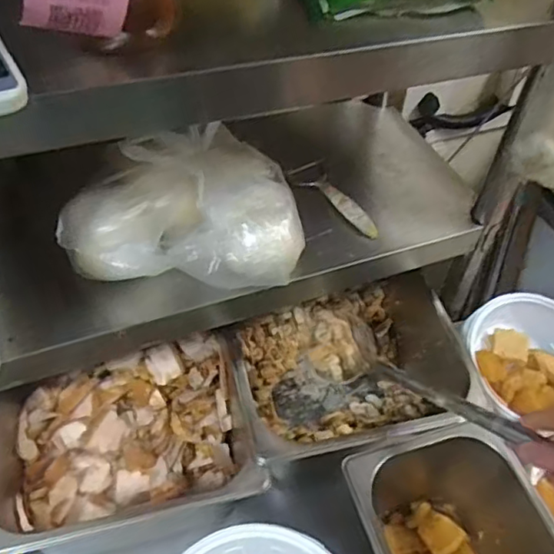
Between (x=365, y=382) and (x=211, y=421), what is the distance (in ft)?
0.758

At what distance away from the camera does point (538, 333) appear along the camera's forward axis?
2.551 feet

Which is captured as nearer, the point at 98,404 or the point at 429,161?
the point at 98,404

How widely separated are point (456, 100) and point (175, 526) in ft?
2.582

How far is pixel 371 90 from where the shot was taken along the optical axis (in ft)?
3.153

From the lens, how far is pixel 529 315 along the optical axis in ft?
2.544

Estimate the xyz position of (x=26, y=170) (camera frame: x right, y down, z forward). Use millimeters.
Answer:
(-263, -112, 630)

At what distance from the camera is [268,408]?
0.759m

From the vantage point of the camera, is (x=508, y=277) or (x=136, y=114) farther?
(x=508, y=277)

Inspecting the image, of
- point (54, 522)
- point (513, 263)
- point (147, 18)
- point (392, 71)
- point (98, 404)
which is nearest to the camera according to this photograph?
point (147, 18)

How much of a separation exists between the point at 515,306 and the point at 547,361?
3.15 inches

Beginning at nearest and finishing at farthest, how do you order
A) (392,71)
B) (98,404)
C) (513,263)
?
(98,404), (392,71), (513,263)

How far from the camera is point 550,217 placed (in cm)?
113.2

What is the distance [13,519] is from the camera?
1.985 ft

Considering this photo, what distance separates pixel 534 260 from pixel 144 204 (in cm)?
91.2

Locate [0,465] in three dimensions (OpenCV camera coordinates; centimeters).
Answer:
(-27.6, 18.8, 61.4)

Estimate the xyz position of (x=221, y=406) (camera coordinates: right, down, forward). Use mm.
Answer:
(-64, 149, 697)

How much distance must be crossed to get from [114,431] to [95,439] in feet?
0.080

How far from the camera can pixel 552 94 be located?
544mm

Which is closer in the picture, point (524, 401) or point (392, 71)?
point (524, 401)

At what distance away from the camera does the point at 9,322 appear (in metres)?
0.608

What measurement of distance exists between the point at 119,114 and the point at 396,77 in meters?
0.445

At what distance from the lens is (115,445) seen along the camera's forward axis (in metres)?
0.664
